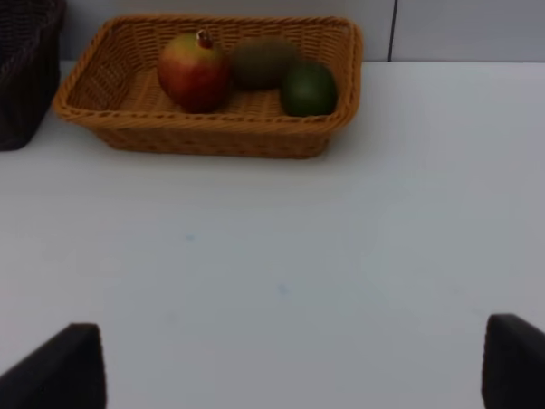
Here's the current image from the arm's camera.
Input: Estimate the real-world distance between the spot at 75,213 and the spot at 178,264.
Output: My estimate is 12.7 centimeters.
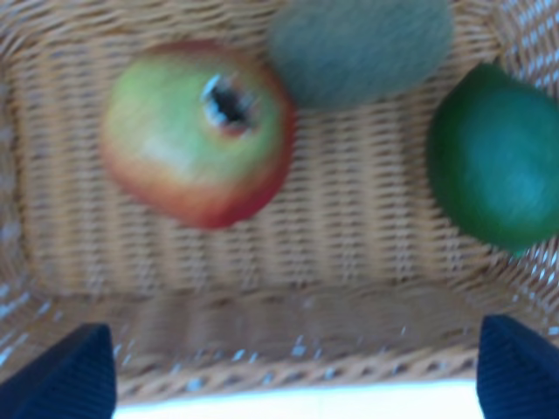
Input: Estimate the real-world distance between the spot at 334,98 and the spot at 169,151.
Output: My estimate is 8.7 centimeters.
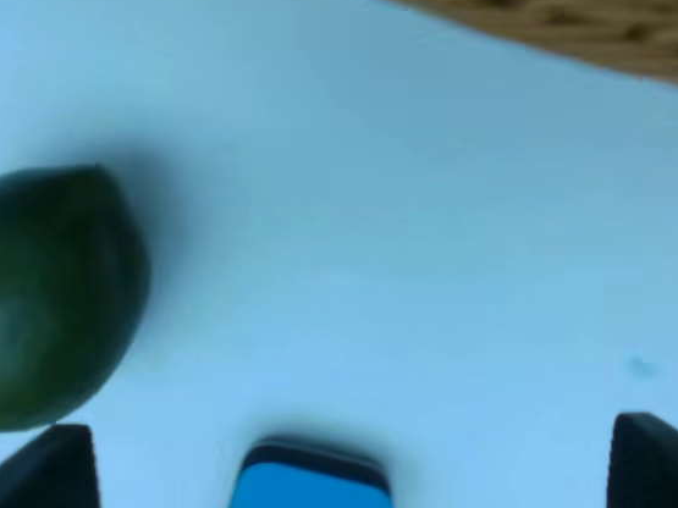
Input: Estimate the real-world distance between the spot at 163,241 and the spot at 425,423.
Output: My estimate is 10.4 centimeters.
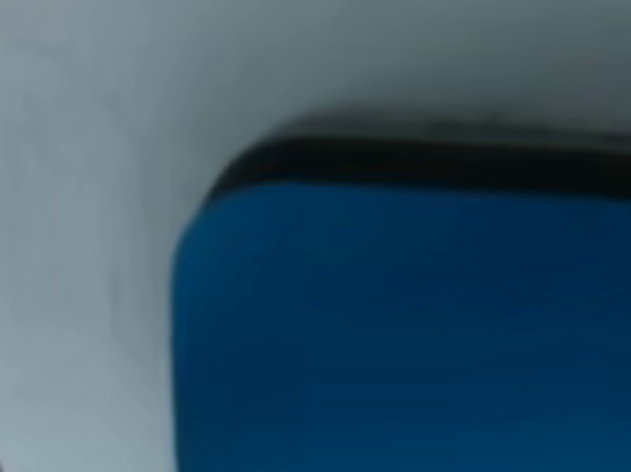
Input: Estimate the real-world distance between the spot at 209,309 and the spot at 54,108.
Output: My estimate is 2.8 centimeters.
